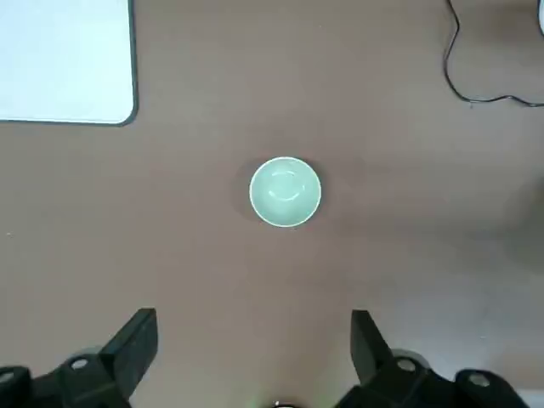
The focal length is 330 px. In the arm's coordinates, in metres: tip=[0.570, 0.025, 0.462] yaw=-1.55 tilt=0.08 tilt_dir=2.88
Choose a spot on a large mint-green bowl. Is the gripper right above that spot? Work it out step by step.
Large mint-green bowl: pixel (284, 186)
Spot straight below the gripper: (278, 187)
Offset right in the image ~ 0.011 m
Offset up in the image ~ 0.002 m
Image right, in the arm's axes = (cos(yaw), sin(yaw)) = (cos(-1.55), sin(-1.55)) = (0.021, -1.000)
Image up, in the arm's axes = (-sin(yaw), cos(yaw)) = (1.000, 0.021)
Move = offset right * image right + offset up * image up = 0.011 * (0.021, -1.000) + 0.002 * (1.000, 0.021) = (0.002, -0.011) m
New position = tip + move = (0.570, 0.025) + (0.002, -0.011) = (0.572, 0.014) m
Distance to move = sqrt(0.002**2 + (-0.011)**2) = 0.011 m
Lined up (within 0.02 m)? 0.011 < 0.02, so yes
